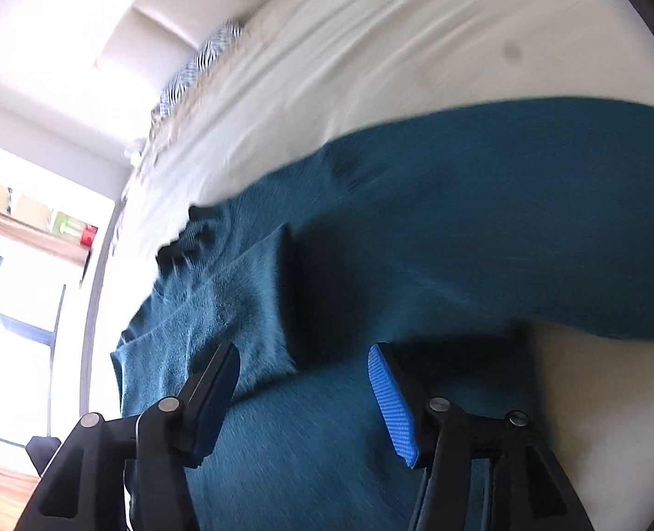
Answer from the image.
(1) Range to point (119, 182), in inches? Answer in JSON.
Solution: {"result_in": 71.4}
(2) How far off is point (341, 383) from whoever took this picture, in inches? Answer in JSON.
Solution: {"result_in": 5.5}
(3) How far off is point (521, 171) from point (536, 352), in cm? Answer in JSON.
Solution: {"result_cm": 9.1}
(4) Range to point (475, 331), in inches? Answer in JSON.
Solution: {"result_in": 4.3}
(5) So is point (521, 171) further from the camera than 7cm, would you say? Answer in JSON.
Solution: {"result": true}
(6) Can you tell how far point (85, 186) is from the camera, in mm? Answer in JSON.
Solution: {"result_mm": 1532}
